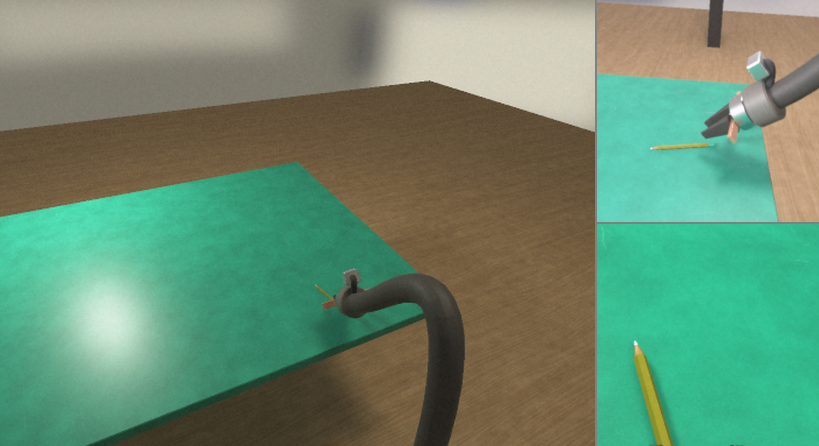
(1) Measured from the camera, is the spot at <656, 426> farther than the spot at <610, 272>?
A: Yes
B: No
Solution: B
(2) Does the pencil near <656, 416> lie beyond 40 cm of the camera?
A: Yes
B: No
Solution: B
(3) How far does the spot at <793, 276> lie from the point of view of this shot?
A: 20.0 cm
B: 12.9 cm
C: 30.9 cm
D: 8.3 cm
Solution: C
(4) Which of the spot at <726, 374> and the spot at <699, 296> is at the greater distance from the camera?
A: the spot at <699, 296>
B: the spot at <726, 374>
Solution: A
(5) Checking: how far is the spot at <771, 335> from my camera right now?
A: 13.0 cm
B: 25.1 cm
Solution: B
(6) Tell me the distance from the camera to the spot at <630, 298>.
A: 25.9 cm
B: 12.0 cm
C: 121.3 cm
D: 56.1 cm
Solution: A
